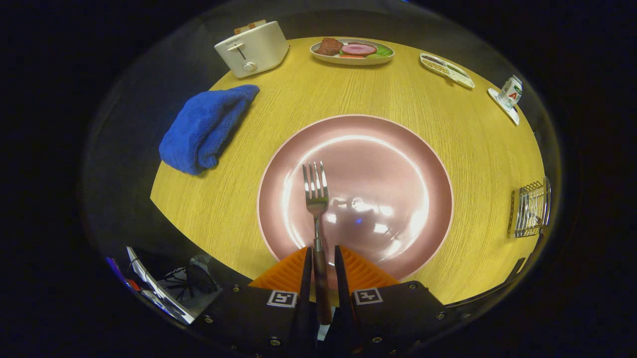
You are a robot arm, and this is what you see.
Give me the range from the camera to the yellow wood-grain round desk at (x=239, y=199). It's roughly 0.180 metres from the lens.
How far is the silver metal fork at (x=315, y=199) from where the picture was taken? Close to 0.160 metres.
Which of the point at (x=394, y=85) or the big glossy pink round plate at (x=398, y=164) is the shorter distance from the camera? Should be the big glossy pink round plate at (x=398, y=164).
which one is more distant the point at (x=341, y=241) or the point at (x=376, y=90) The point at (x=376, y=90) sits farther back.
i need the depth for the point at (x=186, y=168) Somewhere near 0.170 metres.
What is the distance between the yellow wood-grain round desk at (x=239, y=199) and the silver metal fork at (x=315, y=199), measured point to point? I'd say 0.096 metres.
